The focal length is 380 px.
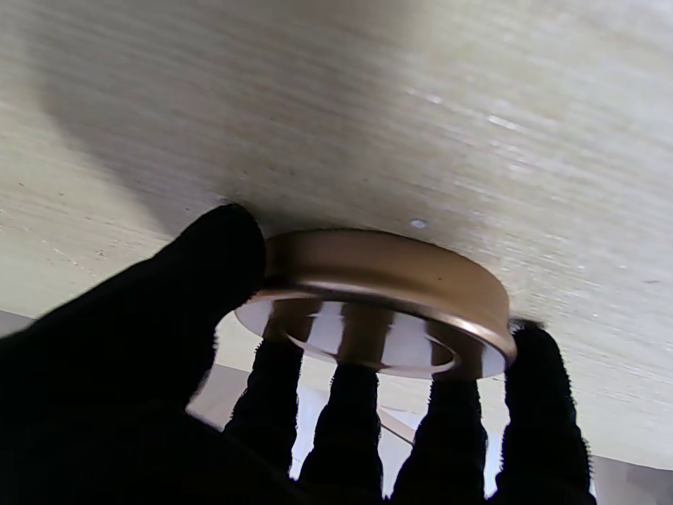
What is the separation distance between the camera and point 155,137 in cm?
8.3

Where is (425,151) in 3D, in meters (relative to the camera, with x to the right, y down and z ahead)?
(0.016, -0.019, 0.074)

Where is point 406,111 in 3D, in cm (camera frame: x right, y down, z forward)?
(1.2, -2.4, 6.6)

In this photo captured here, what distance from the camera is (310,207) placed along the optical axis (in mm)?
97

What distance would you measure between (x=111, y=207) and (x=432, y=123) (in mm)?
102

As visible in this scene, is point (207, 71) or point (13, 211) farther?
point (13, 211)

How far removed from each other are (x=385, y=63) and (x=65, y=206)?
0.12m

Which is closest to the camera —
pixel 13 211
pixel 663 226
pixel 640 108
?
pixel 640 108

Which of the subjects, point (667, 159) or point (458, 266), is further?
point (458, 266)

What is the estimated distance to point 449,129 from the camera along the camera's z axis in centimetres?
6.8

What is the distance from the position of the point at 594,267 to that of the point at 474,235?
3.2 centimetres

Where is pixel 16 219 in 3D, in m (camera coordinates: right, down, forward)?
(-0.127, -0.013, 0.141)

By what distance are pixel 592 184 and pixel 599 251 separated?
27 mm

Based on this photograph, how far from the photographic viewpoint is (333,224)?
102mm

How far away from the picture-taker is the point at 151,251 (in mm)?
146

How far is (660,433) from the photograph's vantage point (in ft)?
0.90

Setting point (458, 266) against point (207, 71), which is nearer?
point (207, 71)

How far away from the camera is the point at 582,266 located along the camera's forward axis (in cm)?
10.2

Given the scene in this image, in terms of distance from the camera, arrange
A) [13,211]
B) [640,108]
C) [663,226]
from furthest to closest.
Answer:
[13,211], [663,226], [640,108]

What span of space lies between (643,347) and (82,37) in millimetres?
185

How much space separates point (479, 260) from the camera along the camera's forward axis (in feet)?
0.35

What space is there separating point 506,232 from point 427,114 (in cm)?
4.1

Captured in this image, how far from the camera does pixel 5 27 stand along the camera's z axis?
6.2 cm
